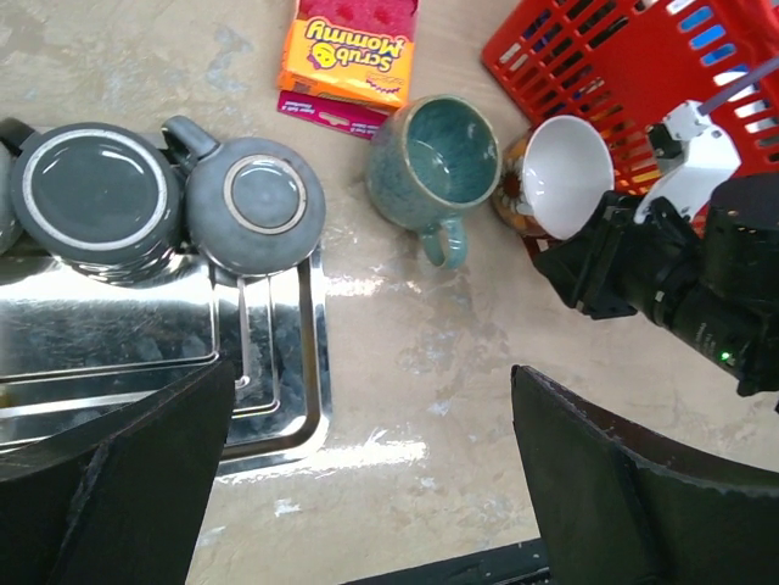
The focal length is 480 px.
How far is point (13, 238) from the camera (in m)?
0.288
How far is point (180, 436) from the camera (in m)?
0.109
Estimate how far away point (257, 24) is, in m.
0.403
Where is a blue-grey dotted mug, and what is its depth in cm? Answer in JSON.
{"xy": [433, 163], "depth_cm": 45.1}
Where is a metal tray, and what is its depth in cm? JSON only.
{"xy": [88, 346], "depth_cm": 33.6}
